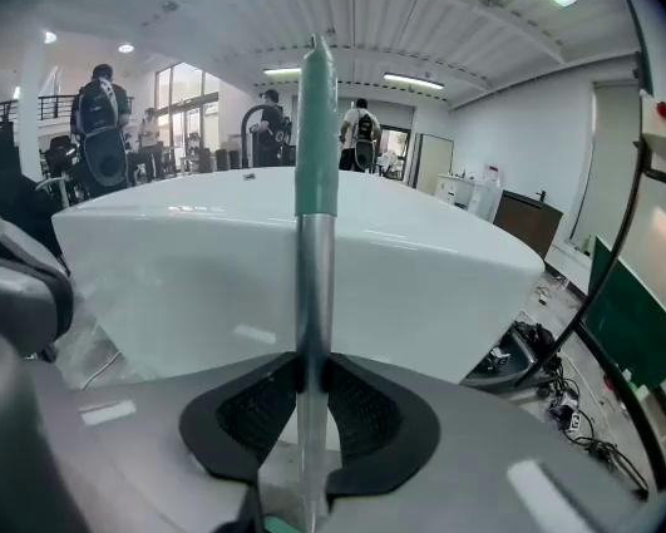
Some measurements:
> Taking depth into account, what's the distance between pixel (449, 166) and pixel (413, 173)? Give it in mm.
960 mm
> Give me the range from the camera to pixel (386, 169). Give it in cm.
445.0 cm
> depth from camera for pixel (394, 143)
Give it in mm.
4554 mm
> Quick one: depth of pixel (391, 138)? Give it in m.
4.511 m
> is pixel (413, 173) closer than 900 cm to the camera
yes
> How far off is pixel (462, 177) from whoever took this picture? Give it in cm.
331.1 cm
